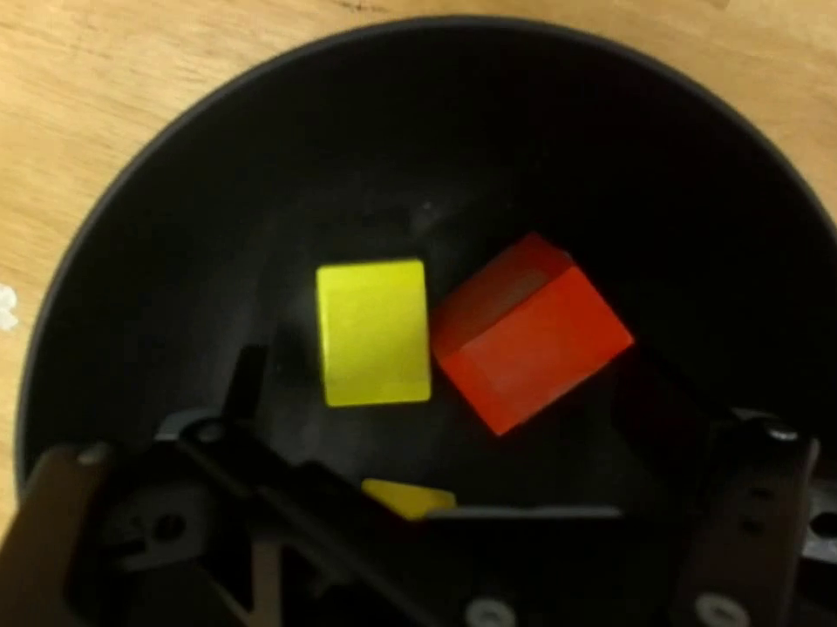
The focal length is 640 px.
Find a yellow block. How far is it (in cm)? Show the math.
Pixel: (375, 333)
Opposite edges: (369, 262), (378, 404)
Apparent size = √((378 − 369)² + (404 − 262)²) = 142 px
Actual size ≈ 3.7 cm
Distance from the camera = focal length × actual size / apparent size = 640 × 3.7 / 142 = 16.7 cm
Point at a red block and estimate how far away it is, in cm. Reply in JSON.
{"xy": [538, 344], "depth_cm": 15.1}
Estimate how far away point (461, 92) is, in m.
0.141
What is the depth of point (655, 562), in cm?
8.6
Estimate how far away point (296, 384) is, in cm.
18.6
